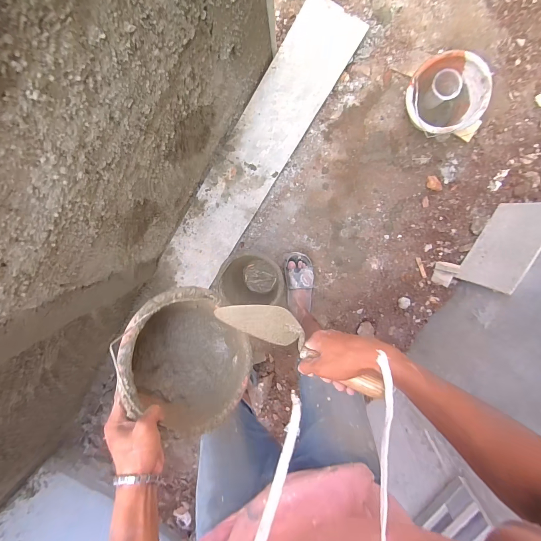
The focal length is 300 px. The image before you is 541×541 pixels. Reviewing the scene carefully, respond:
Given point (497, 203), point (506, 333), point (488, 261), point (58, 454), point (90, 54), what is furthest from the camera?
point (58, 454)

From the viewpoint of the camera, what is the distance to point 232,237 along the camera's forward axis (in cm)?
126.7

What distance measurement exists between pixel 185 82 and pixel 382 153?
82.7 cm

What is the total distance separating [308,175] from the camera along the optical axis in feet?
4.000

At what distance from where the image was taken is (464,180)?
121.1 cm

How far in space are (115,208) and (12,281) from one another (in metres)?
0.257

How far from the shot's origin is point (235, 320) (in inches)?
22.24

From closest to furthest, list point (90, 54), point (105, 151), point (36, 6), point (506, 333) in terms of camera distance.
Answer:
point (36, 6) → point (90, 54) → point (105, 151) → point (506, 333)

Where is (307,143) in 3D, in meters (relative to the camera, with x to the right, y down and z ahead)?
(0.151, -0.525, 1.207)

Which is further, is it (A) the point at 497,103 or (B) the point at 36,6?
(A) the point at 497,103

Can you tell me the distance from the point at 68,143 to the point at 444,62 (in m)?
1.202

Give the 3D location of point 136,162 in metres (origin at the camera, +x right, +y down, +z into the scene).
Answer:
(-0.304, -0.247, 0.669)

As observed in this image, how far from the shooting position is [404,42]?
1.144 m

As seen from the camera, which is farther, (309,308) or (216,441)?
(309,308)

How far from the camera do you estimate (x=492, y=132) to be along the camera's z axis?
3.909 feet

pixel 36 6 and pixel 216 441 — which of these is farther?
pixel 216 441

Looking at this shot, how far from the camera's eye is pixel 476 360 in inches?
39.50

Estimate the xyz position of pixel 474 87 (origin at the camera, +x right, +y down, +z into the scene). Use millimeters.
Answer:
(718, -646, 1033)

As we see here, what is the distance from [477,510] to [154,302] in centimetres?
88.2

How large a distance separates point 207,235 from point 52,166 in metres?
0.823

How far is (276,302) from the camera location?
1.265m

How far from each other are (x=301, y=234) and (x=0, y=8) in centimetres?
107.8

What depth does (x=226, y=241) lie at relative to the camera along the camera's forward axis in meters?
1.277
